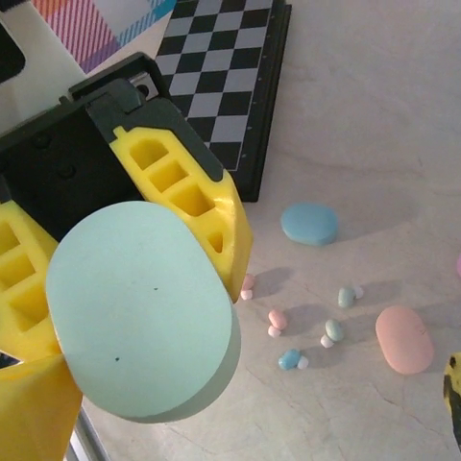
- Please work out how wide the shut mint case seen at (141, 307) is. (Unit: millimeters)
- approximately 40 mm
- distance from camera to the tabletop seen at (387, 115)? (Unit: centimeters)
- approximately 46.2 cm
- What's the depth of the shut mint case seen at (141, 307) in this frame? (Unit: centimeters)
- approximately 8.9 cm
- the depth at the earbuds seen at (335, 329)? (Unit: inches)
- approximately 14.1 in
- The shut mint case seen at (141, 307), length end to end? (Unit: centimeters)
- approximately 5.7 cm
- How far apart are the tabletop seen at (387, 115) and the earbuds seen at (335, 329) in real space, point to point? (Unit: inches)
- approximately 10.7 in
